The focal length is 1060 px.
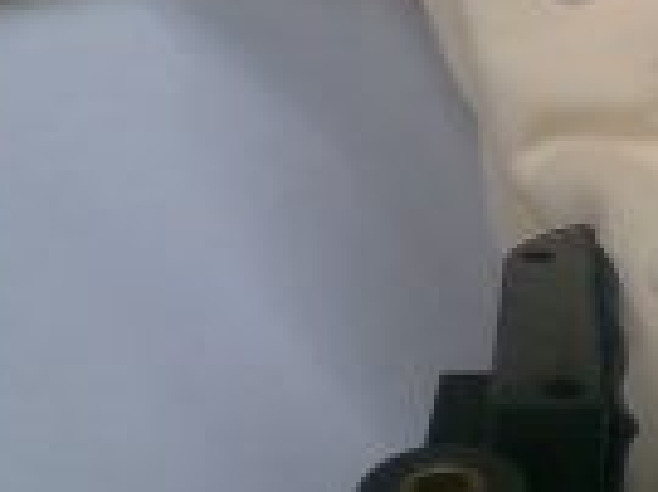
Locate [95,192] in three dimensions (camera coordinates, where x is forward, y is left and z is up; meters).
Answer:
(0.154, 0.030, 0.007)

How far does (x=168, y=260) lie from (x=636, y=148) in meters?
0.066

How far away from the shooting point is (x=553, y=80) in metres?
0.110

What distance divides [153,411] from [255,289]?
0.020 meters

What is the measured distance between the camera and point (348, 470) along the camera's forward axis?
0.431ft

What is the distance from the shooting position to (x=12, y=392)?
0.456ft

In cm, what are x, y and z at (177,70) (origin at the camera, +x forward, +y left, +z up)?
(16.5, 2.1, 2.6)

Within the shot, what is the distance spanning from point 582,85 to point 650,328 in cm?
3.0

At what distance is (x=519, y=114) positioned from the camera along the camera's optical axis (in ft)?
0.362

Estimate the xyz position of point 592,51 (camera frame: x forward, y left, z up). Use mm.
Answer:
(111, -28, 21)

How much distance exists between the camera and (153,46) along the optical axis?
0.167 m

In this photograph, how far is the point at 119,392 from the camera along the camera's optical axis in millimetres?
138

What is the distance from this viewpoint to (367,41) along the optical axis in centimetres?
16.7

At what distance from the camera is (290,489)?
0.428ft

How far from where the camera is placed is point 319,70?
16.4 cm
